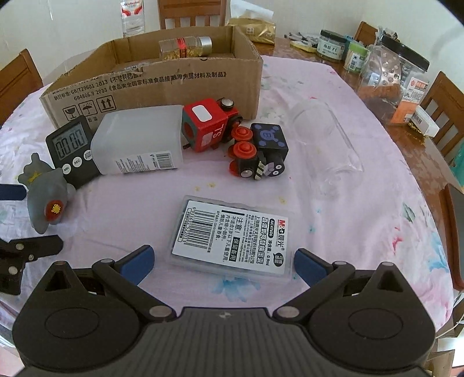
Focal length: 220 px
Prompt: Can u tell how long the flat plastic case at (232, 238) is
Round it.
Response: 0.09 m

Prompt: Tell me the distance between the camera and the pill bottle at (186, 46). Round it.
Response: 0.29 m

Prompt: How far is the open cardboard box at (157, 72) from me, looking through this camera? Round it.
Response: 0.17 m

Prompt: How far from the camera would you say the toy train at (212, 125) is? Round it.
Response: 0.16 m

